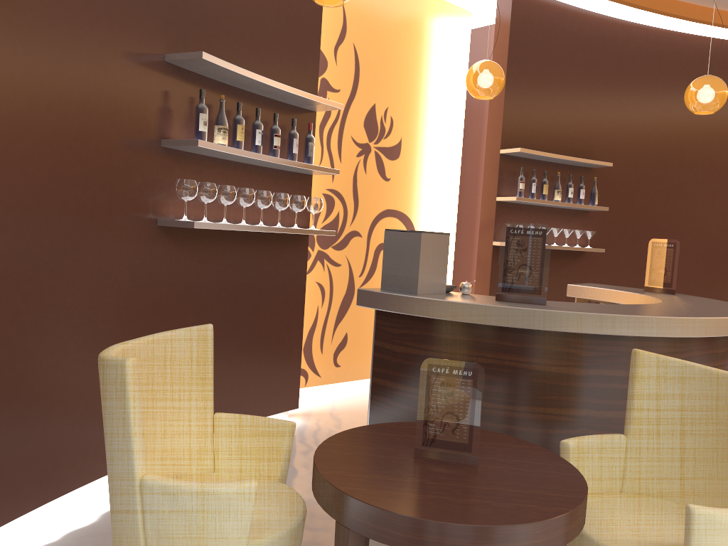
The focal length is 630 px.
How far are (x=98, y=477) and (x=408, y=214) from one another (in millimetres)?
3951

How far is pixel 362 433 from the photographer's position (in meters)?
2.30

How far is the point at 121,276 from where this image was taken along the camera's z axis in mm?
3166

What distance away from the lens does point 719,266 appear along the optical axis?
7.15m

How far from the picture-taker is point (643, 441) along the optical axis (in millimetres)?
2478

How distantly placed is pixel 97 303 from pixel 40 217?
1.74 ft

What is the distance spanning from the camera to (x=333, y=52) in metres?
5.50

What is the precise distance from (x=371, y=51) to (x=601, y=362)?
150 inches

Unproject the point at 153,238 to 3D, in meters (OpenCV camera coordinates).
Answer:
(-1.12, -0.18, 3.36)

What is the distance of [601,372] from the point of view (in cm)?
308

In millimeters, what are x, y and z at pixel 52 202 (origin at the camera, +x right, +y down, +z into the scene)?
(-1347, -306, 2730)

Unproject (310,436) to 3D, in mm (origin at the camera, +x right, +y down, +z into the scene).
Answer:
(-366, 1117, 4299)

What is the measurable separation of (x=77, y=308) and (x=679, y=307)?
10.6ft

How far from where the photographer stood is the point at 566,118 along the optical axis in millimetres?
6362

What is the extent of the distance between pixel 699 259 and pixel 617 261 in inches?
42.8

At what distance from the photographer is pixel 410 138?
6210mm

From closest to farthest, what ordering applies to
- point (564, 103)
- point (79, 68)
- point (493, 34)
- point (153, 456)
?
point (153, 456), point (79, 68), point (564, 103), point (493, 34)

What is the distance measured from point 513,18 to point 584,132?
4.61ft

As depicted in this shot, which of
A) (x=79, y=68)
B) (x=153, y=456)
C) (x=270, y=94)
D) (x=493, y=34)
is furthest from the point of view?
(x=493, y=34)

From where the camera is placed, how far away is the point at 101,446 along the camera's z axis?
314cm

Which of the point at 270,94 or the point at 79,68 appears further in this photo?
the point at 270,94

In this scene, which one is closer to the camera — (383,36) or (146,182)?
(146,182)

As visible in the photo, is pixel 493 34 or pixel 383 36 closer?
pixel 383 36
